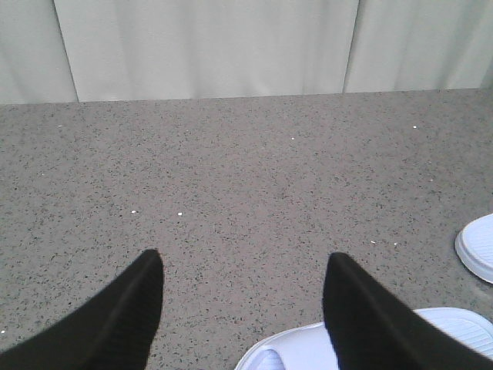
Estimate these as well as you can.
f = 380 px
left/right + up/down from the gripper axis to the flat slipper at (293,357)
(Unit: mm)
You'd move 37 millimeters right and 164 millimeters down.
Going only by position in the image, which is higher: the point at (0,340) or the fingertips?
The fingertips are higher in the image.
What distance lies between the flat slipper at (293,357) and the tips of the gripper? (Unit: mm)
I'd put it at 209 millimeters.
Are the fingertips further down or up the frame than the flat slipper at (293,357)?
In the frame, the fingertips appear further up.
